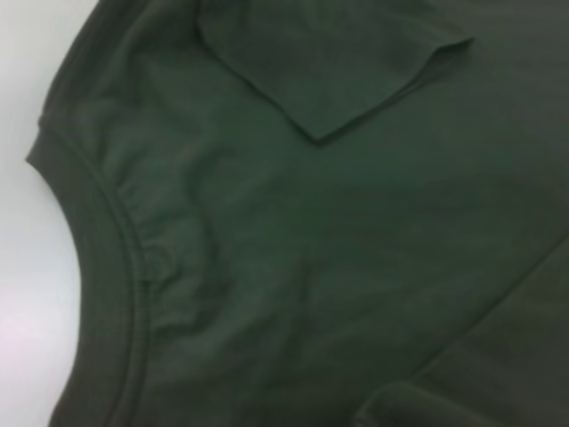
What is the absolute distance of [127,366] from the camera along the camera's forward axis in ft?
0.737

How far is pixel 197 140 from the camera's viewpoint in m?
0.313

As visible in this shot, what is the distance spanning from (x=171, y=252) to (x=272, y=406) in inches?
3.44

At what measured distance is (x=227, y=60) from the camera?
14.38 inches

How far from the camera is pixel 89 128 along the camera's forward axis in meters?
0.304

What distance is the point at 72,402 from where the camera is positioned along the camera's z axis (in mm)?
216

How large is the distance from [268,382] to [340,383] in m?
0.031

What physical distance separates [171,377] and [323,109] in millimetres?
198

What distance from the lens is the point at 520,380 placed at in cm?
24.8

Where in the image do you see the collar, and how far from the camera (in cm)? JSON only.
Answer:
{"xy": [125, 258], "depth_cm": 25.6}

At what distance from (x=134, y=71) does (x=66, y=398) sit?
0.677ft

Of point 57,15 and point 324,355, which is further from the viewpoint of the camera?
point 57,15

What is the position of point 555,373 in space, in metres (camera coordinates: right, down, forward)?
(0.124, 0.074, 0.253)

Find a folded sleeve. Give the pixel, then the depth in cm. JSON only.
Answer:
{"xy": [329, 62], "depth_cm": 38.2}

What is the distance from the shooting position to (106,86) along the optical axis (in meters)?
0.328

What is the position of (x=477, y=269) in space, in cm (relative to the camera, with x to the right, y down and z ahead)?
(10.0, 2.9, 28.6)

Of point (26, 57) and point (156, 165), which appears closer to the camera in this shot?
point (156, 165)

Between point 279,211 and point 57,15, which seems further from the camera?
point 57,15

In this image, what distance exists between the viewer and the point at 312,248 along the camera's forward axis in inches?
10.97
